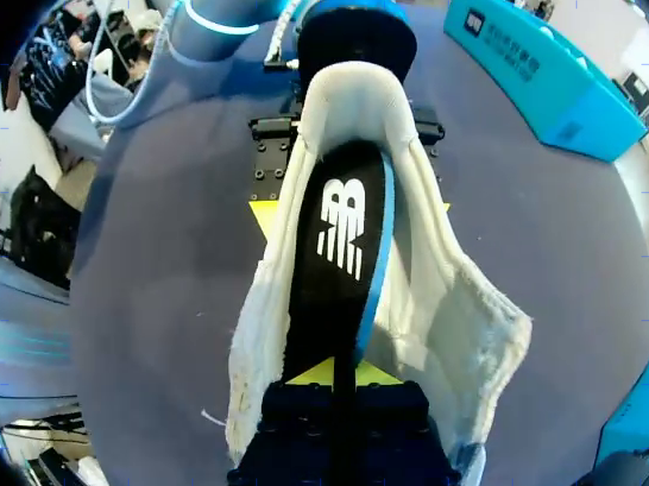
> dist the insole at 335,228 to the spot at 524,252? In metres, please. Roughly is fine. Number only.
0.19
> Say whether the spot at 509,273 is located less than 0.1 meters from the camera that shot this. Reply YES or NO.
NO
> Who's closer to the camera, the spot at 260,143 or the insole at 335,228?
insole at 335,228
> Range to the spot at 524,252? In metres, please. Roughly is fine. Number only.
0.18
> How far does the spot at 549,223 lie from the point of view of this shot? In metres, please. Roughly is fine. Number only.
0.19
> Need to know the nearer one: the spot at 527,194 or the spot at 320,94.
spot at 320,94
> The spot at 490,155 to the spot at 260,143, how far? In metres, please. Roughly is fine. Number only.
0.23
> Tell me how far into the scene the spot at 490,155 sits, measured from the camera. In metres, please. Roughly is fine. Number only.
0.22
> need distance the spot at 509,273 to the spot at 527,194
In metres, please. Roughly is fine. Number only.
0.10
